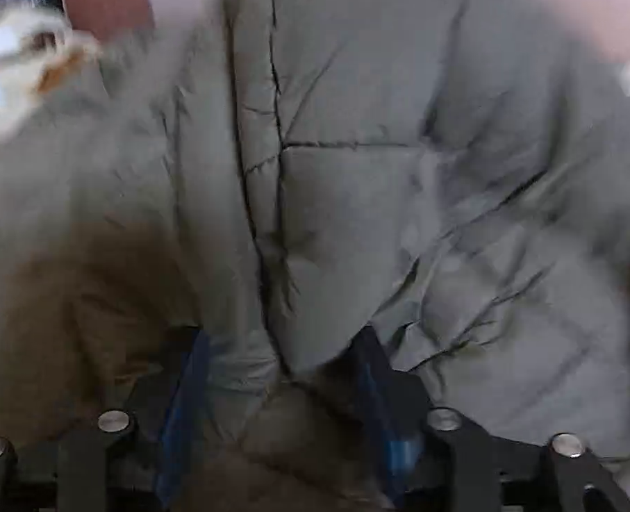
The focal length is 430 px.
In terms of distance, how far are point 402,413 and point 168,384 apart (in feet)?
0.16

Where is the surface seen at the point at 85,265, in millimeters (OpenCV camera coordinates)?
(-83, 4, 140)

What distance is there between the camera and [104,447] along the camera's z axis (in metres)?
0.06

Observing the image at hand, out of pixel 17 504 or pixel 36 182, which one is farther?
pixel 36 182

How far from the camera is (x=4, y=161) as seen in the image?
0.15 metres

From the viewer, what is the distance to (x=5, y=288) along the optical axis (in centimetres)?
13.2

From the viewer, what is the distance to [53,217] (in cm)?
14.7

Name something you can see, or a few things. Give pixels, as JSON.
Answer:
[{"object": "grey quilted puffer jacket", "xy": [386, 151]}]

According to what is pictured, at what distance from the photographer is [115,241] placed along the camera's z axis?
0.14 metres

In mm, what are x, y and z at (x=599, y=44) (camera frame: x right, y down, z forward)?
(321, -224, 353)

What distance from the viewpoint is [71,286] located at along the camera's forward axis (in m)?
0.14

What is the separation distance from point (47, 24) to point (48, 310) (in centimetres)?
30.4

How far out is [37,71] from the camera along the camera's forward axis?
0.27 m

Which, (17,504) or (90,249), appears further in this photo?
(90,249)

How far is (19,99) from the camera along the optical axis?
25.5cm

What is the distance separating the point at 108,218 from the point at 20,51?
0.840ft

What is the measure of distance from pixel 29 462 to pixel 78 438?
1.3cm
